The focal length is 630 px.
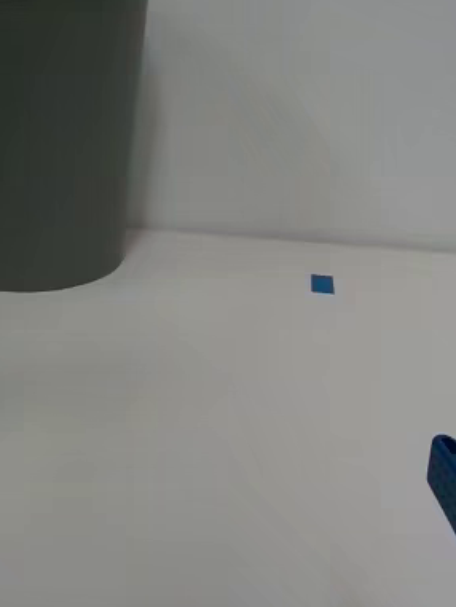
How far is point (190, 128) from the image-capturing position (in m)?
0.60

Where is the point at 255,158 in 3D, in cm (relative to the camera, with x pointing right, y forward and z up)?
(2.7, 61.3, 14.3)

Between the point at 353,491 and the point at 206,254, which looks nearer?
the point at 353,491

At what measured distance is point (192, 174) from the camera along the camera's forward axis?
62.2cm

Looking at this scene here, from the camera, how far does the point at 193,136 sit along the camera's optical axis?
0.60 m

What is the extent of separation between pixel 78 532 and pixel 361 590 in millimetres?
122

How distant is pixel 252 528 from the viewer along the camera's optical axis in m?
0.29

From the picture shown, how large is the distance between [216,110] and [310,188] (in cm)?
12.1

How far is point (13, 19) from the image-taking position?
0.38 meters

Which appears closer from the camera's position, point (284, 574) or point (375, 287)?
point (284, 574)

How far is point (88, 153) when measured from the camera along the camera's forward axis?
45.9 cm

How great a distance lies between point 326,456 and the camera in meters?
0.34

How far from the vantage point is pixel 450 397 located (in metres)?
0.40

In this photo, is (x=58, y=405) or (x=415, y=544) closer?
(x=415, y=544)

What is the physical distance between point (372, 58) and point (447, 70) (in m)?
0.07

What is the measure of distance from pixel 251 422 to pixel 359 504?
79mm

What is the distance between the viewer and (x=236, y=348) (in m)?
0.44

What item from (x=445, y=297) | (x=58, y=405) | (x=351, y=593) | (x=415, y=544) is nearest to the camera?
(x=351, y=593)

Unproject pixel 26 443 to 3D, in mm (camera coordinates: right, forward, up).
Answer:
(-106, 327, -74)

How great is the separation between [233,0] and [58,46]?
0.21m

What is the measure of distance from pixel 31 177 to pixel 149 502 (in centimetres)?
25.9

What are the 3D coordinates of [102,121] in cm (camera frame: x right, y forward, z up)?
(-9.3, 45.6, 13.5)

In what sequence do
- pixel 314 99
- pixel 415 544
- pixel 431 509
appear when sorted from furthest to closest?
pixel 314 99 > pixel 431 509 > pixel 415 544
